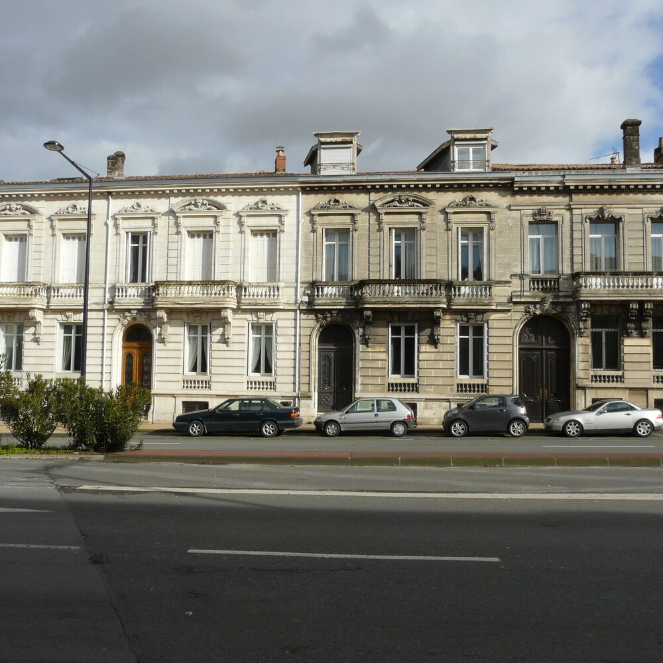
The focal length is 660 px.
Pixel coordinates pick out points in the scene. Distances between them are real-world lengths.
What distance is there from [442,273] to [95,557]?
22.4 m

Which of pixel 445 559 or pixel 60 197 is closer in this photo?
pixel 445 559

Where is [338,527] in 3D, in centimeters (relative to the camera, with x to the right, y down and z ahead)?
(9, 241, 812)

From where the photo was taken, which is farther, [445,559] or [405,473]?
[405,473]

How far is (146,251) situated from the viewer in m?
29.2

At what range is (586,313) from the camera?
1039 inches

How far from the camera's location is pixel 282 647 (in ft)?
15.1

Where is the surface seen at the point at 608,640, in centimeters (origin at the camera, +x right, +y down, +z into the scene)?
(198, 221, 471)

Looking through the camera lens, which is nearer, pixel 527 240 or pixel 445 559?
pixel 445 559

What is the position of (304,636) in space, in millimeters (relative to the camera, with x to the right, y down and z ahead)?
(-195, 2213, 4777)

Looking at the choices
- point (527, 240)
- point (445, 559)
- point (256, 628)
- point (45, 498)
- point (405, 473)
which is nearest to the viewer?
point (256, 628)

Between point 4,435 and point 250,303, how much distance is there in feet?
35.3

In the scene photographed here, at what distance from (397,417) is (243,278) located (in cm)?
965

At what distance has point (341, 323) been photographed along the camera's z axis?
91.6 feet

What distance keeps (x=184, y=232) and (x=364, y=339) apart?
362 inches

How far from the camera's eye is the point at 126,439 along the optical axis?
15938 mm

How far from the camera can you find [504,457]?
13969mm

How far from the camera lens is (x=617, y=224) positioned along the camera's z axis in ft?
88.8

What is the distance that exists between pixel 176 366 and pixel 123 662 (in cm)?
2462

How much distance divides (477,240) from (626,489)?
18072 millimetres

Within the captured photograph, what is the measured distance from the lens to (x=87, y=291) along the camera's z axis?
78.0 feet

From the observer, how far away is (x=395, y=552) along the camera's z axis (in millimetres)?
6965

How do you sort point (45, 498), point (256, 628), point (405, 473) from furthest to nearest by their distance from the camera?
point (405, 473) > point (45, 498) > point (256, 628)
